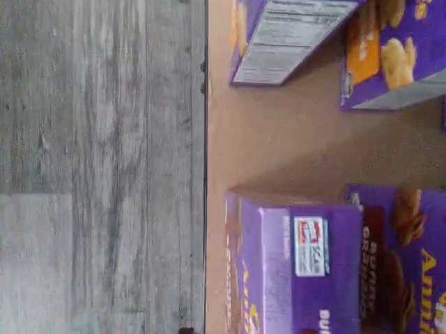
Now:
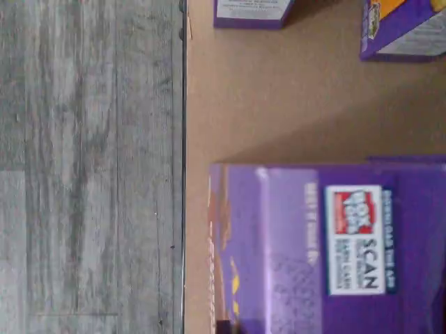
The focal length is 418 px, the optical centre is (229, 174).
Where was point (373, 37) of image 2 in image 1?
[348, 96]
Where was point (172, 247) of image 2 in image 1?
[191, 254]
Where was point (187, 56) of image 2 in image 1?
[209, 106]
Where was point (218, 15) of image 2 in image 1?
[235, 80]
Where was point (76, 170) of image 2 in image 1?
[113, 192]
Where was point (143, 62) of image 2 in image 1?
[168, 105]
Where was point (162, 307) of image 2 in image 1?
[182, 304]
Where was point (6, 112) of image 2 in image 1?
[57, 145]
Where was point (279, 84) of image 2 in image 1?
[279, 128]
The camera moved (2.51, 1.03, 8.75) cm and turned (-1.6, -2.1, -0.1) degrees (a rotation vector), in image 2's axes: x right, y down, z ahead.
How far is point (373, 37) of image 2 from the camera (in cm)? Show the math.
Match in image 1: (348, 96)
Lens distortion: small
Without the rotation = (348, 96) rotated by (1.6, 2.1, 0.1) degrees = (366, 83)
Parallax in y = 83 - 37 = 46 px
Pixels from centre = 83 - 174 = -91 px
Depth = (focal length * move down - pixels from centre * move ahead) / parallax = (418 * 1.03 - (-91) * 8.75) / 46 = (430.54 - (-796.25)) / 46 = 1226.79 / 46 = 26.7 cm
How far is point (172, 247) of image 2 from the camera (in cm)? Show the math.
Match in image 1: (191, 254)
Lens distortion: small
Without the rotation = (191, 254) rotated by (1.6, 2.1, 0.1) degrees = (206, 242)
Parallax in x = 206 - 172 = 34 px
Pixels from centre = 206 - 229 = -23 px
Depth = (focal length * move right - pixels from centre * move ahead) / parallax = (418 * 2.51 - (-23) * 8.75) / 34 = (1049.18 - (-201.25)) / 34 = 1250.43 / 34 = 36.8 cm
